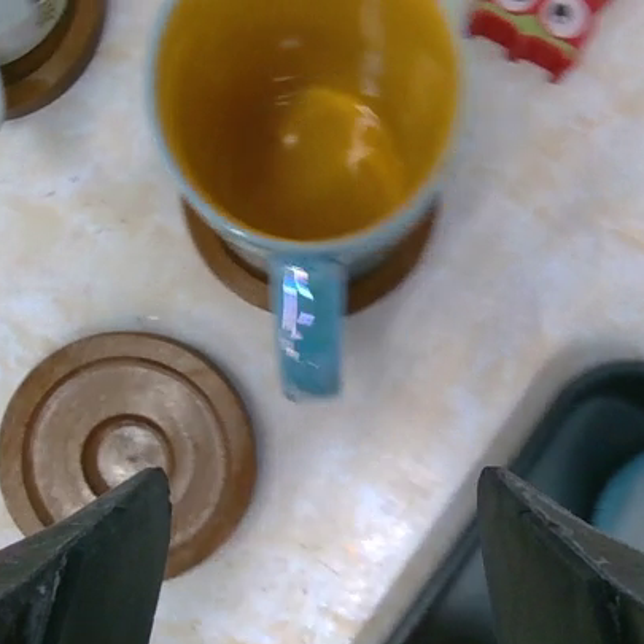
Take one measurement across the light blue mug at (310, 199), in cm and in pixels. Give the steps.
True size ≈ 6.4 cm
Edge pixels: (186, 199), (434, 199)
Size in the image = 434 − 186 = 248 px
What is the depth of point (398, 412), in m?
0.306
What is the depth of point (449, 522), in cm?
30.9
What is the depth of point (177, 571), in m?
0.296
